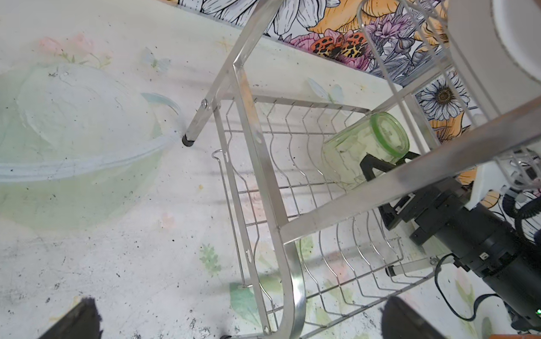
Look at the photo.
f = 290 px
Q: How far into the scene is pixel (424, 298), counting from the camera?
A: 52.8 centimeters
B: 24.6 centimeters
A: A
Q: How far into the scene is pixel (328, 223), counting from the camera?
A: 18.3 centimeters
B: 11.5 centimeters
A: A
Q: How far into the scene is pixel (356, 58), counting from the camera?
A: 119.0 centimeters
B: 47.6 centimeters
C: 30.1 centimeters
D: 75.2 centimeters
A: D
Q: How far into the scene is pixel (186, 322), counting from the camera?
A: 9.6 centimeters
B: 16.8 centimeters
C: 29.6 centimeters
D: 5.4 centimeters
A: C
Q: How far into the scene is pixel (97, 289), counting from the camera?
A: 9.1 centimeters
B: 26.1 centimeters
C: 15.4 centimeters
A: B
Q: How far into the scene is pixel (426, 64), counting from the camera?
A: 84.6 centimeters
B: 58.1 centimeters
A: A
